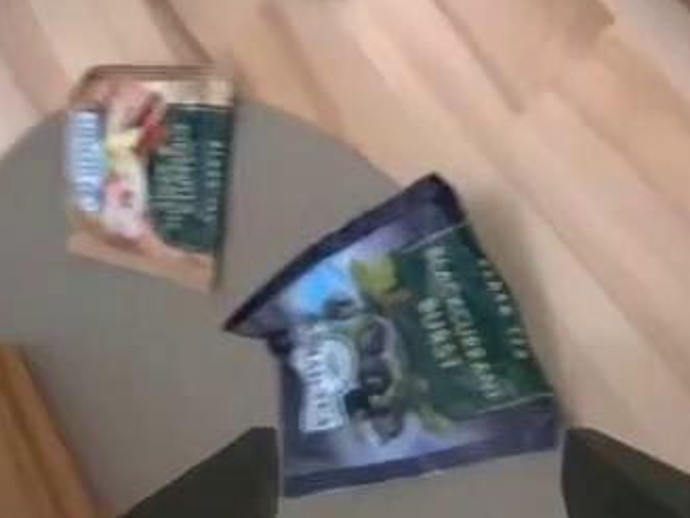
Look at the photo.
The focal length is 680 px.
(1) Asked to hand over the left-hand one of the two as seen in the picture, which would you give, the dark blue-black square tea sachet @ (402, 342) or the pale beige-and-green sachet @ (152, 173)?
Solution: the pale beige-and-green sachet
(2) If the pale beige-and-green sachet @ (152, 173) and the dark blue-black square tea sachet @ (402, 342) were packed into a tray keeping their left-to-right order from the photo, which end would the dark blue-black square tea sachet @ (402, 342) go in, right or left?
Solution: right
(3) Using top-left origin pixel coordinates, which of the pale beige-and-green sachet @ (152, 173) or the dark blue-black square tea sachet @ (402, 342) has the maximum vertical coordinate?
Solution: the dark blue-black square tea sachet
